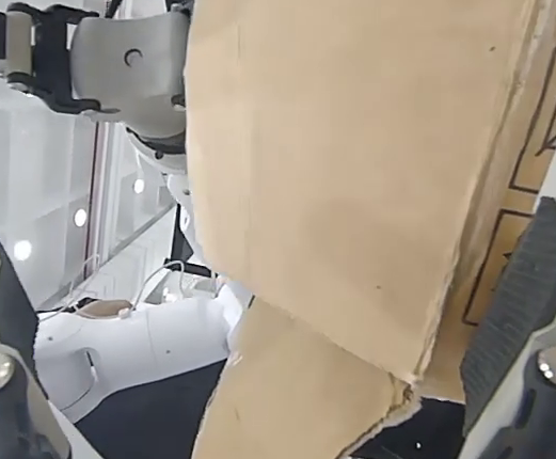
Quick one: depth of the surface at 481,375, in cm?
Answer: Approx. 9.3 centimeters
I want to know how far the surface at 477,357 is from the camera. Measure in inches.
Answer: Approx. 3.9 inches
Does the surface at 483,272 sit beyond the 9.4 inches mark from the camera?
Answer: No
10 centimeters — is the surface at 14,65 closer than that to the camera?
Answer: No
